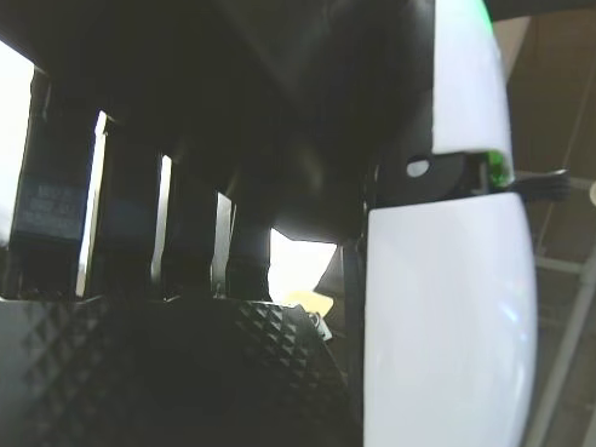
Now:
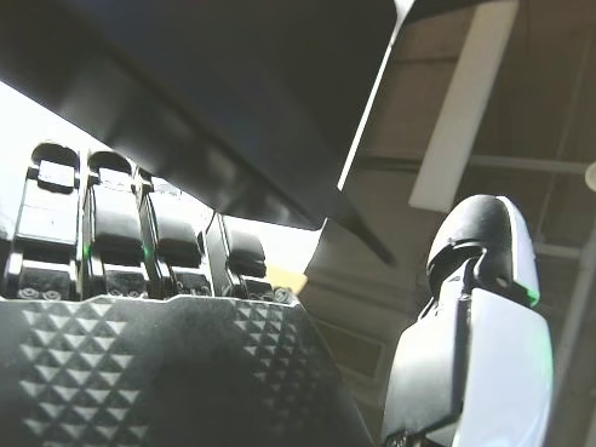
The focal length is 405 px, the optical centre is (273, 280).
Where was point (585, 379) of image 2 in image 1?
[581, 393]
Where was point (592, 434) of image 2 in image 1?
out of view
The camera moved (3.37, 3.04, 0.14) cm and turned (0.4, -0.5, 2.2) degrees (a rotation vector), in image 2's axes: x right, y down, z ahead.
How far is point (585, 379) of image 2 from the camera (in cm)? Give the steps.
Match in image 1: (581, 393)
Lens distortion: too large to triangulate
Depth: about 203.4 cm
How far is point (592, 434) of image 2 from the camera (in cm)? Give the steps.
Match in image 1: out of view, so can't triangulate
Depth: about 196.5 cm
